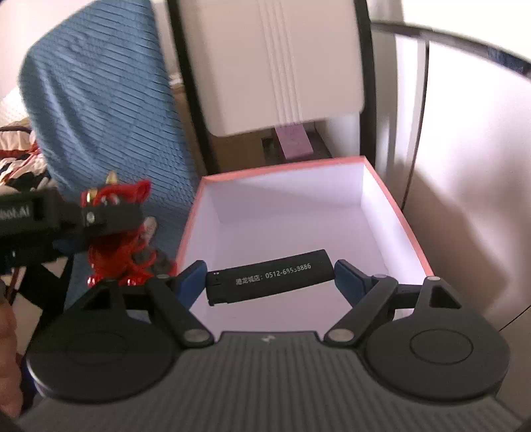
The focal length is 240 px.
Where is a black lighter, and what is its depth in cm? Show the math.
Pixel: (269, 277)
Edge pixels: (265, 261), (272, 295)
Span in pixels = sqrt((272 - 265)^2 + (295 - 261)^2) = 35 px
Actual span ≈ 1.9 cm
Depth = focal length * actual span / span in pixels = 240 * 1.9 / 35 = 13.0 cm
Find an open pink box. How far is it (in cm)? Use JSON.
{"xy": [285, 168], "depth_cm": 43.9}
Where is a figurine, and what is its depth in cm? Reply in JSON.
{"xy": [116, 253], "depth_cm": 13.8}
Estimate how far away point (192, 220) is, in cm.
36.5
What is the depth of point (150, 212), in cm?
50.0
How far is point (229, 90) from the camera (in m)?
0.38
